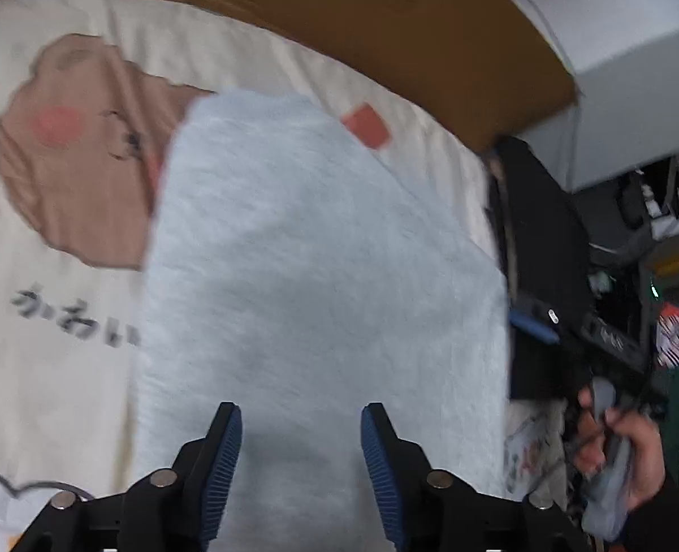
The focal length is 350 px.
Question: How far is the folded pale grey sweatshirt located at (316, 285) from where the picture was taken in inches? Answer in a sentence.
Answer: The estimated depth of the folded pale grey sweatshirt located at (316, 285) from the camera is 6.7 in.

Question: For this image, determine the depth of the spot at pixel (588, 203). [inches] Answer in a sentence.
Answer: The spot at pixel (588, 203) is at a depth of 27.4 in.

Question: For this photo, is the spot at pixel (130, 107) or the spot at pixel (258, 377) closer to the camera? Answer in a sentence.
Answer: From the camera's viewpoint, the closer of the spot at pixel (130, 107) and the spot at pixel (258, 377) is the spot at pixel (258, 377).

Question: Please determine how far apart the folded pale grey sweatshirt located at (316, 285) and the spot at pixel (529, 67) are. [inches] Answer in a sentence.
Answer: As the crow flies, the folded pale grey sweatshirt located at (316, 285) to the spot at pixel (529, 67) is 15.2 in.

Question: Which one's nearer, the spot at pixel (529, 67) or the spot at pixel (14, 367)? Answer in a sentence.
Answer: Of the spot at pixel (529, 67) and the spot at pixel (14, 367), nearest the camera position is the spot at pixel (14, 367).

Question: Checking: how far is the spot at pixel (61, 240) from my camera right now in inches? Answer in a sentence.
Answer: The photo places the spot at pixel (61, 240) at a depth of 5.0 in.

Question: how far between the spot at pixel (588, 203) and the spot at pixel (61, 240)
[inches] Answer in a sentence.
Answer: Measured in 3D, the distance from the spot at pixel (588, 203) to the spot at pixel (61, 240) is 37.9 in.

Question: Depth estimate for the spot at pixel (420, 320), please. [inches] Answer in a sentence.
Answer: The distance between the lens and the spot at pixel (420, 320) is 8.4 in.

